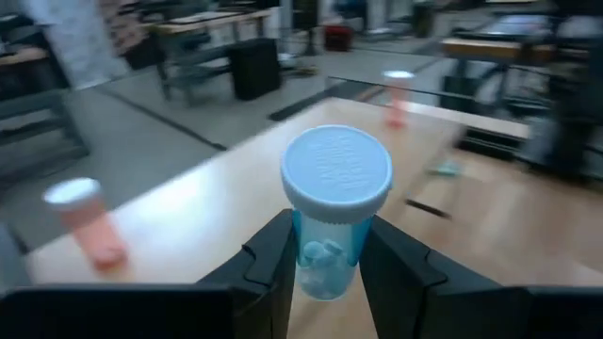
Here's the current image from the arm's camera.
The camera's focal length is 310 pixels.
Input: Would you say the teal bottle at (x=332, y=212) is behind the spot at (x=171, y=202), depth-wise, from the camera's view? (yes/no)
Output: no
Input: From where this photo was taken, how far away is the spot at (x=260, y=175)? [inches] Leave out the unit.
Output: 12.3
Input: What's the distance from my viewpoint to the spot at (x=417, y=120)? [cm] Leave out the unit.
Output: 38.4
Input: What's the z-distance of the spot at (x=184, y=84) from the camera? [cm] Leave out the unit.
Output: 341.3
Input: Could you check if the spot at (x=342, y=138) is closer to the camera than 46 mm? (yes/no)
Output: no
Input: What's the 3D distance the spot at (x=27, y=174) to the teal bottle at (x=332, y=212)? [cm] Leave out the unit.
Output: 310.4
